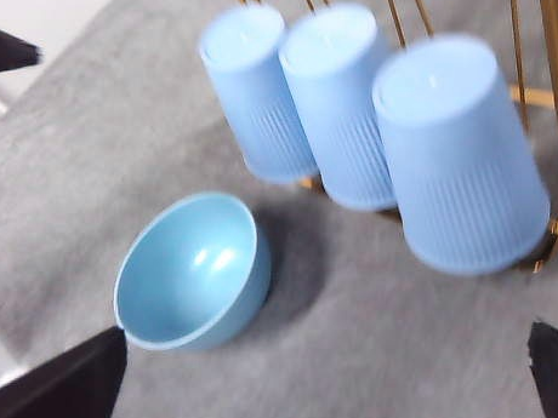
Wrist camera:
I want the one farther from the camera, pixel (414, 274) or pixel (423, 155). pixel (414, 274)
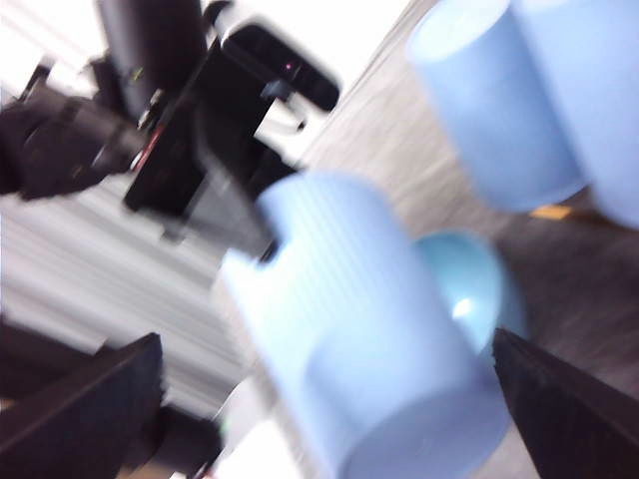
I want the one farther from the camera, pixel (411, 439) or pixel (452, 66). pixel (452, 66)
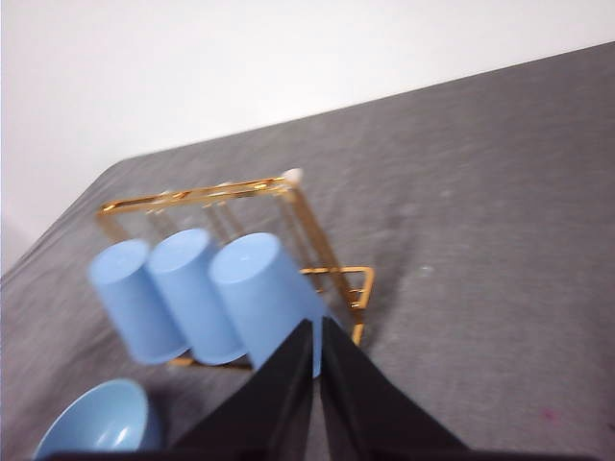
I want the one farther from the camera, pixel (577, 45) or pixel (257, 36). pixel (257, 36)
